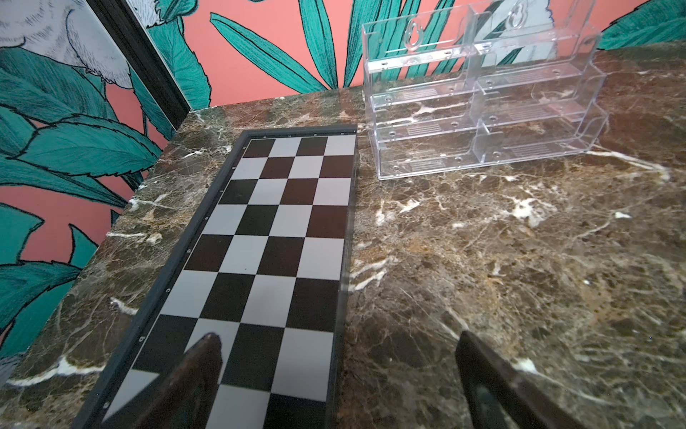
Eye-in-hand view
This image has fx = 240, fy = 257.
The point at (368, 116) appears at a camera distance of 313 mm.
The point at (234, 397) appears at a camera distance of 116 mm.
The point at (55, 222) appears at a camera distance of 245 mm.
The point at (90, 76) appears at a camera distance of 295 mm.
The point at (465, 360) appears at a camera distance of 89 mm.
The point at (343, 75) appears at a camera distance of 393 mm.
